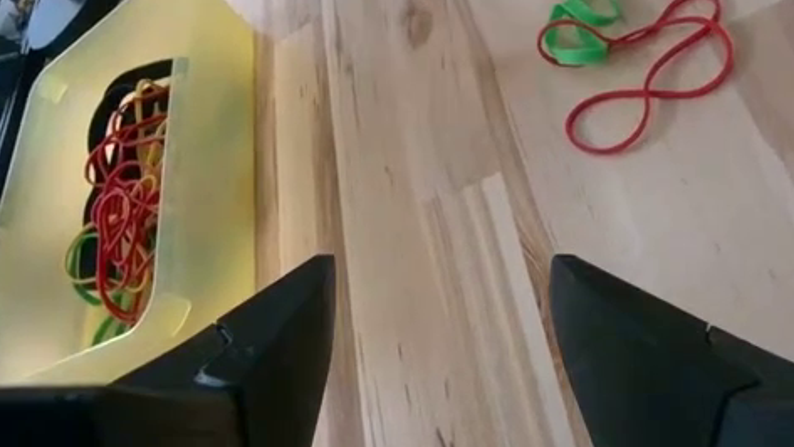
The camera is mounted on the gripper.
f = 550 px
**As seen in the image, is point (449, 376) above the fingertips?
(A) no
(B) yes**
(A) no

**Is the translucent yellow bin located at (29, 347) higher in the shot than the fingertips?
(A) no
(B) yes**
(A) no

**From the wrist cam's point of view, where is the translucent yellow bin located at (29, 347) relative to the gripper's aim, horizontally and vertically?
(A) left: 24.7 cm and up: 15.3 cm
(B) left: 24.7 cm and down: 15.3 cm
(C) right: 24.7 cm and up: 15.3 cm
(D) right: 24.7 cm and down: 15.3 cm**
(B) left: 24.7 cm and down: 15.3 cm

